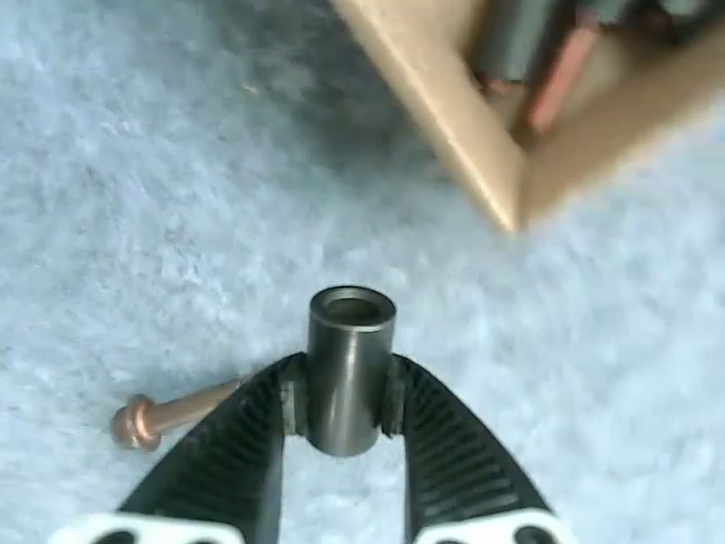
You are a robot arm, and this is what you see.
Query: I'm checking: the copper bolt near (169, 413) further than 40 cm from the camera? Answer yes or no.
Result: No
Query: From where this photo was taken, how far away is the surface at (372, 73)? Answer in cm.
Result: Around 15.1 cm.
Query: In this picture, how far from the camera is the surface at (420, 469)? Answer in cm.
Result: The camera is 9.0 cm from the surface at (420, 469).
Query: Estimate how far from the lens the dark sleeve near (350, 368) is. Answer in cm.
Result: Approximately 10.8 cm.
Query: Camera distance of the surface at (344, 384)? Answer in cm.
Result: That's 11.0 cm.
